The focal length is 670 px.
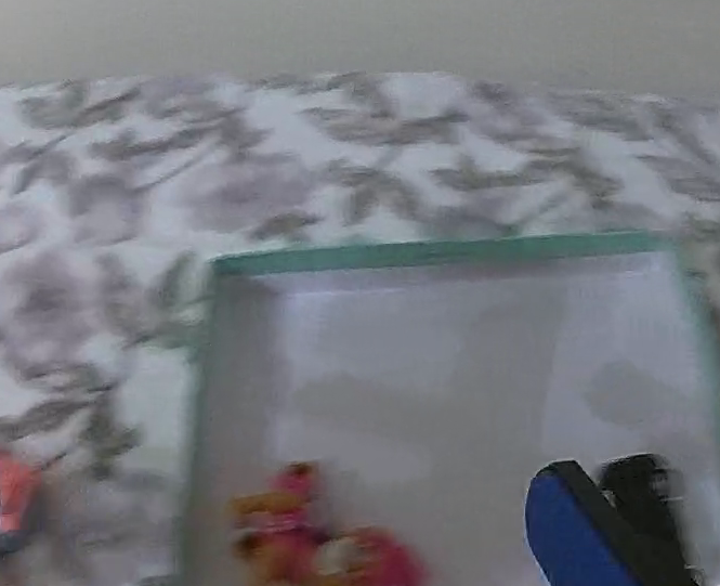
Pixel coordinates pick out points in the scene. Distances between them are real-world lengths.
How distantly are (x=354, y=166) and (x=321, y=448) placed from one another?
6.70 inches

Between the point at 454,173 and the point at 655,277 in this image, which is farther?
the point at 454,173

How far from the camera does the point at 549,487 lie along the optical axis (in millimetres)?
104

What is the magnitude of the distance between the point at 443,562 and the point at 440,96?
0.280 metres

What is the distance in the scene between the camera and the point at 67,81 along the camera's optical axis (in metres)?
0.458

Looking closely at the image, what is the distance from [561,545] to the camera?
9.8 centimetres

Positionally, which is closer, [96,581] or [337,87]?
[96,581]

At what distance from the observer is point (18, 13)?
1.354ft

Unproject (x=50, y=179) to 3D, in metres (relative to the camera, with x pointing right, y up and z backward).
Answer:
(-0.196, 0.072, -0.387)

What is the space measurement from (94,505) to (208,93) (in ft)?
0.901

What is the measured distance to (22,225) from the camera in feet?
1.208

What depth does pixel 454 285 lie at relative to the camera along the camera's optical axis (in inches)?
13.01

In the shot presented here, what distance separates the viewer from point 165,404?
30.2cm

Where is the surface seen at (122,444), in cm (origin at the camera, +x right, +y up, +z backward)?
(-10.9, -7.2, -29.1)

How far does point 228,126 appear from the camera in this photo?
404 millimetres

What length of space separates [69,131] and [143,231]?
11.5 centimetres

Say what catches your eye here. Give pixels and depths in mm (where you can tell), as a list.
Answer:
- teal-rimmed tray [706,331]
- black toy car [652,510]: 242 mm

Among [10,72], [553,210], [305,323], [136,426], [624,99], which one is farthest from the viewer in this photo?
[10,72]
